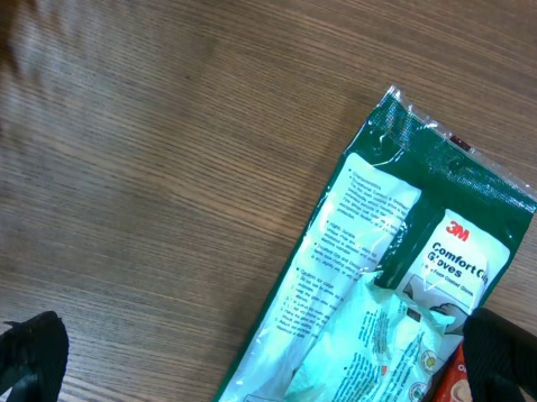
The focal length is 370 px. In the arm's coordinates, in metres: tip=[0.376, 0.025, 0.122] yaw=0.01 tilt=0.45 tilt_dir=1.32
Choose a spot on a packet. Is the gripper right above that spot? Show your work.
Packet: pixel (413, 183)
Spot straight below the gripper: (245, 251)
Offset right in the image ≈ 0.103 m
Offset up in the image ≈ 0.044 m
Image right, in the arm's axes = (cos(yaw), sin(yaw)) = (cos(0.01), sin(0.01)) = (1.000, 0.010)
Image up, in the arm's axes = (-sin(yaw), cos(yaw)) = (-0.010, 1.000)
Move = offset right × image right + offset up × image up = 0.103 × (1.000, 0.010) + 0.044 × (-0.010, 1.000) = (0.103, 0.045) m
Target = tip + move = (0.376, 0.025) + (0.103, 0.045) = (0.479, 0.070) m
Distance to move = √(0.103² + 0.045²) = 0.112 m
Lined up (within 0.02 m)? 0.112 ≥ 0.02, so no
